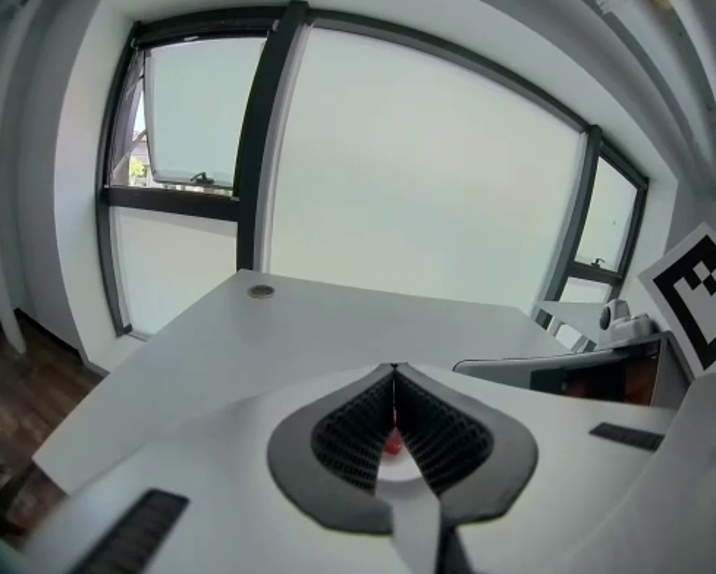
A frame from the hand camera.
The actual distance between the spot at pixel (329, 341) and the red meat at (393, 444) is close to 208 millimeters.
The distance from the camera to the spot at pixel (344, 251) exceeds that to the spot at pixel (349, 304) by 413 millimeters.
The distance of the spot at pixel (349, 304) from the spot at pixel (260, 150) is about 649 millimeters.
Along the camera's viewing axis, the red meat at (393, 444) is 223 millimeters out.
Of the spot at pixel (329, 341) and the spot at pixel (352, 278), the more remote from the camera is the spot at pixel (352, 278).
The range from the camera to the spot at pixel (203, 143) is 859 millimeters.
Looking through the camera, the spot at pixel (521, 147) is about 747 millimeters away.
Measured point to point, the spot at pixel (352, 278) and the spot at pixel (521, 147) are 1034 millimeters apart.
